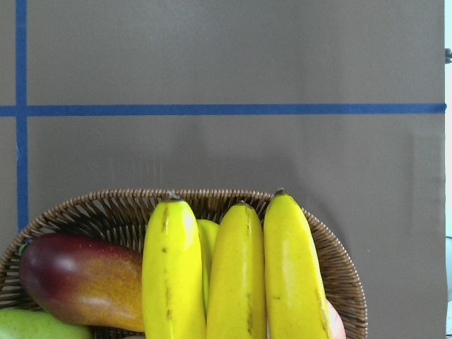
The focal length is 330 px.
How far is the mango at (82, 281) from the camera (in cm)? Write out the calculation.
Actual size ≈ 6.6 cm
Opposite edges: (78, 324), (88, 236)
Size in pixels = √((88 − 78)² + (324 − 236)²) = 89 px
Distance from the camera = focal length × actual size ÷ size in pixels = 330 × 6.6 ÷ 89 = 24.5 cm
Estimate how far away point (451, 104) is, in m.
0.320
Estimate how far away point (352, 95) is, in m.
0.314
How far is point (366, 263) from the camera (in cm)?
31.9
